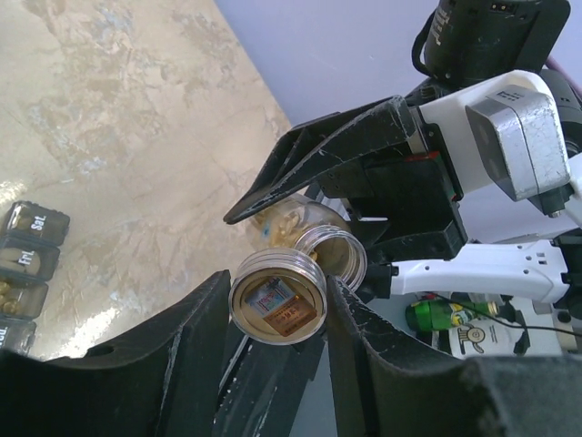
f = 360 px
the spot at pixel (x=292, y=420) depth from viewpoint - 45 centimetres
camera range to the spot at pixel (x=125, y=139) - 38 centimetres
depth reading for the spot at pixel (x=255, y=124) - 57 centimetres
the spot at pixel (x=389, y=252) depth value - 22 centimetres
